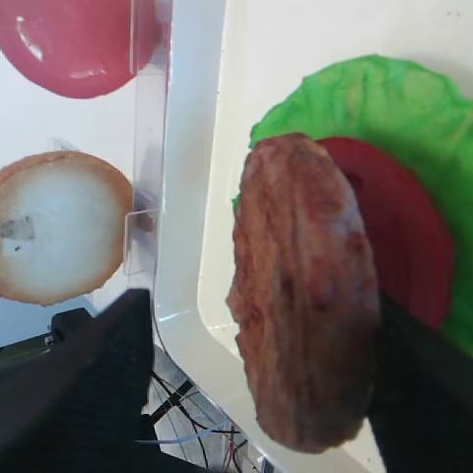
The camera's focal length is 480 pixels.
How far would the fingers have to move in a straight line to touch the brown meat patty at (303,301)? About 0.021 meters straight-line.
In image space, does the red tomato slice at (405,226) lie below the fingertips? No.
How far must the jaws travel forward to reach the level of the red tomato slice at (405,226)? Around 0.024 meters to go.
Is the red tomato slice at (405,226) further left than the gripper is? no
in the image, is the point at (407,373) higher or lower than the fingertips The point at (407,373) is lower in the image.
